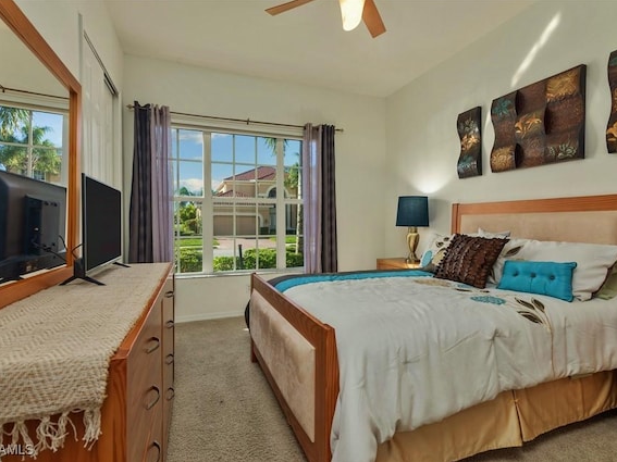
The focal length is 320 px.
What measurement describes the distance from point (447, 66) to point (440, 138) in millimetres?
761

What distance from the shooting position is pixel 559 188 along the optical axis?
8.07ft

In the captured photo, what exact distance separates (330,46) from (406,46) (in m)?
0.78

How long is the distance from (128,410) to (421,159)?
3.88 metres

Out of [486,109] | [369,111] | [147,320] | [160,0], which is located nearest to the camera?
[147,320]

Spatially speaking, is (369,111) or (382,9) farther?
(369,111)

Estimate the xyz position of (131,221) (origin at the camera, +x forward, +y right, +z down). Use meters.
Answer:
(3.34, -1.87, -0.10)

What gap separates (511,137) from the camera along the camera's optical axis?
2.77 m

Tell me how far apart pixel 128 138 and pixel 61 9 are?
1.86 metres

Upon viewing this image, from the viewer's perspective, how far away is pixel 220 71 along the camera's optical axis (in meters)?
3.76

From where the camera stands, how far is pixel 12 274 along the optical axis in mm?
1134

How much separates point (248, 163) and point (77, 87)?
7.54ft

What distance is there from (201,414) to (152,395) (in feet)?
3.08

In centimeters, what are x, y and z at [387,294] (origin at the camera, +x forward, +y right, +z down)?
(186, 46, 37)

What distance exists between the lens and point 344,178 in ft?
14.5

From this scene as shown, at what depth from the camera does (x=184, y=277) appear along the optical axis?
12.1 feet

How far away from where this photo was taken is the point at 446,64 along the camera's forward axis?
11.5 feet

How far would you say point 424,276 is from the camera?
2570 mm

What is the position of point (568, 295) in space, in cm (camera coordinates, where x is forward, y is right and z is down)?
(179, 146, 36)

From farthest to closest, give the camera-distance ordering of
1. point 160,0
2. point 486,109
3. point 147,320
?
1. point 486,109
2. point 160,0
3. point 147,320

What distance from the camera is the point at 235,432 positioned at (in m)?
1.73

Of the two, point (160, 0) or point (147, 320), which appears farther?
point (160, 0)

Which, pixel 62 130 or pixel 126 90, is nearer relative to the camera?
pixel 62 130
